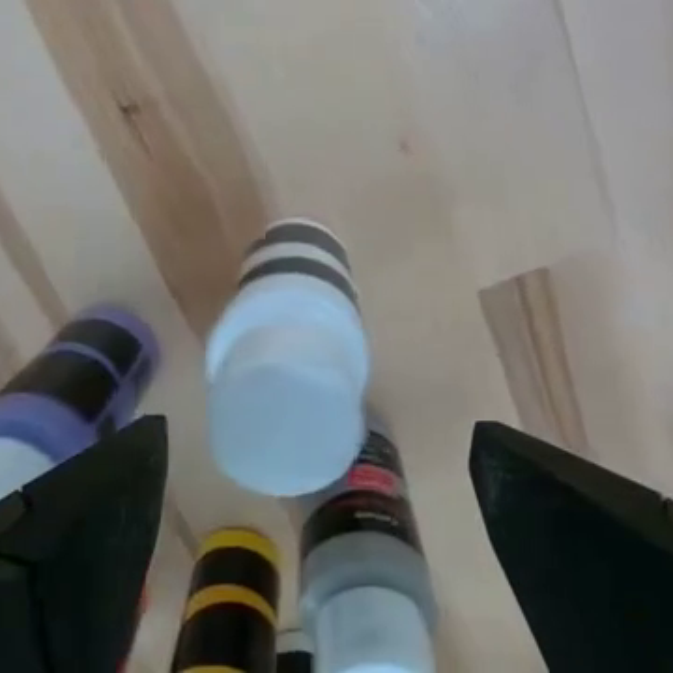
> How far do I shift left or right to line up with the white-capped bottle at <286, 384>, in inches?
0.3 inches left.
